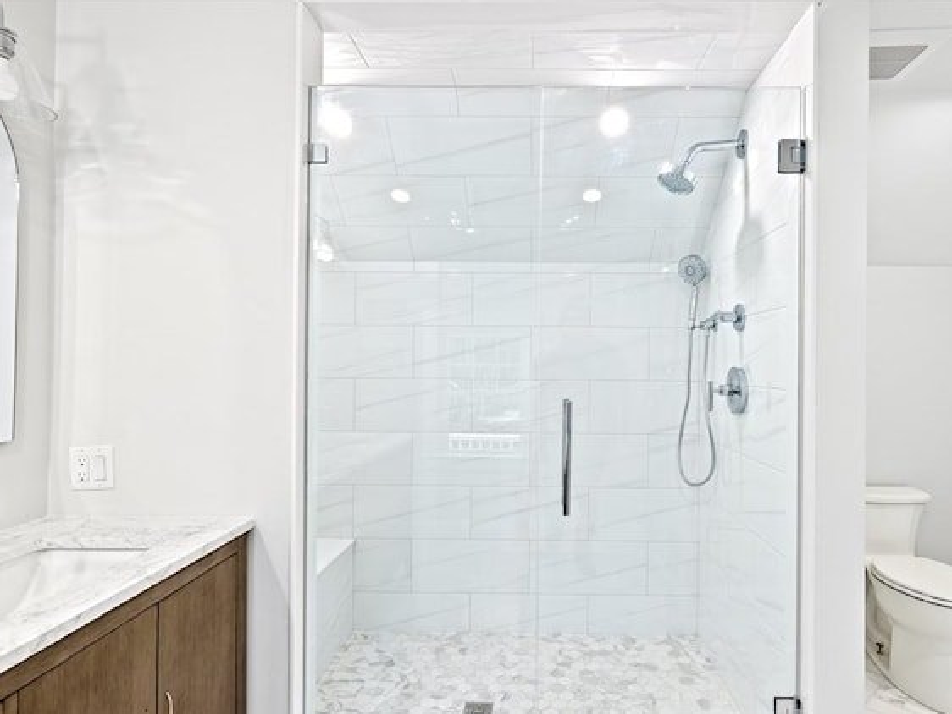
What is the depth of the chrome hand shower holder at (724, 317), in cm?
216.6
